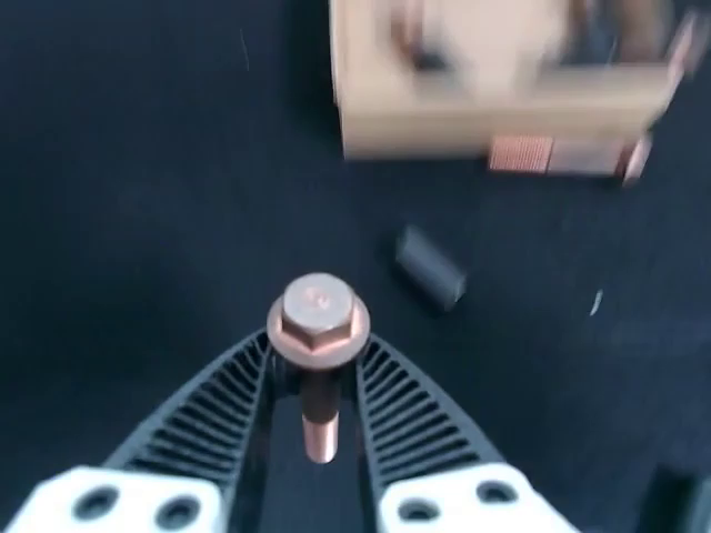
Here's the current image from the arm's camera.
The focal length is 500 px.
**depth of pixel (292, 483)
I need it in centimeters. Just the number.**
20.7

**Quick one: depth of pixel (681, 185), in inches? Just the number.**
10.2

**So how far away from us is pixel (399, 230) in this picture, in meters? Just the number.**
0.250

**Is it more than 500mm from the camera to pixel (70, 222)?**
No.

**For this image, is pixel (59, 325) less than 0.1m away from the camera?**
No.

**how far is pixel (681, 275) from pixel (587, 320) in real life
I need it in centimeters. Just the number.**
5.4

